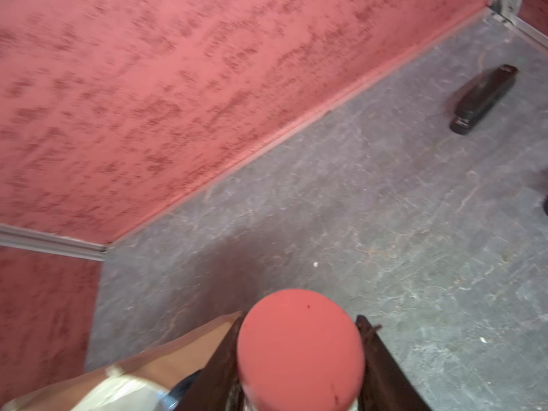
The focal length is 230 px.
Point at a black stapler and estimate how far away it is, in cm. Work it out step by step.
Pixel: (484, 97)
Edges: (472, 88), (492, 106)
Span in pixels = √((492 - 472)² + (106 - 88)²) = 27 px
True span ≈ 4.2 cm
Depth = focal length · true span / span in pixels = 230 · 4.2 / 27 = 35.8 cm
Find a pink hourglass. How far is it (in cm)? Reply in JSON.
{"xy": [300, 348], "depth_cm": 7.4}
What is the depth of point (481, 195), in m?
0.328
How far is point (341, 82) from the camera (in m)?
0.499
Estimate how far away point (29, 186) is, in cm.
51.0
